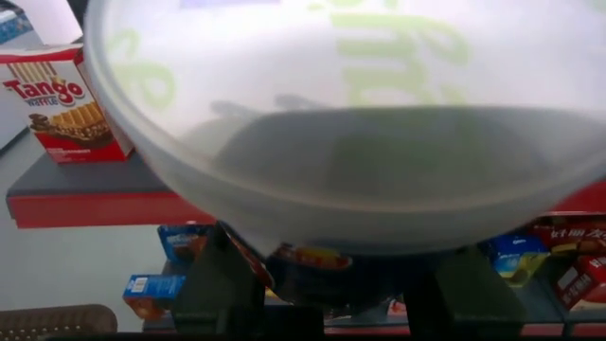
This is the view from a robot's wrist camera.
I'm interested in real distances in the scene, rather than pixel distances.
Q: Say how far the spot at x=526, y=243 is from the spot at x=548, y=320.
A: The distance is about 0.167 m.
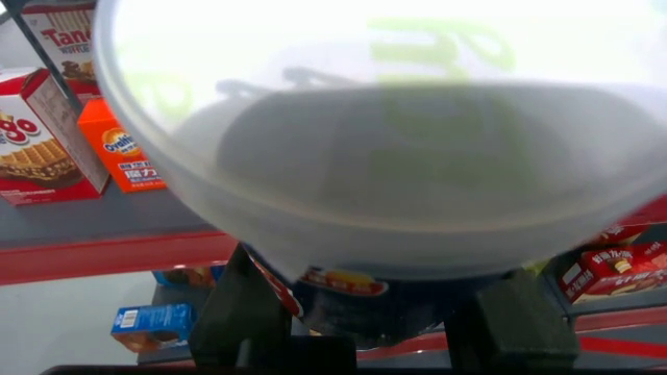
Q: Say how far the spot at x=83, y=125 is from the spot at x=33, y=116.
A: The distance is about 0.036 m.
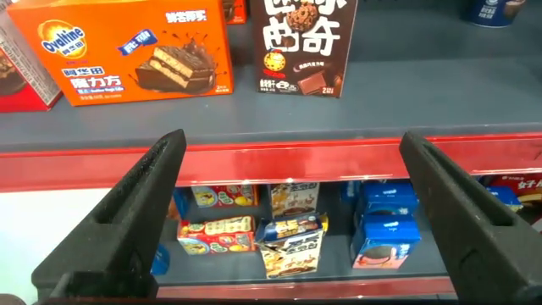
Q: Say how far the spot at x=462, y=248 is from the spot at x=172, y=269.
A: The distance is about 0.593 m.
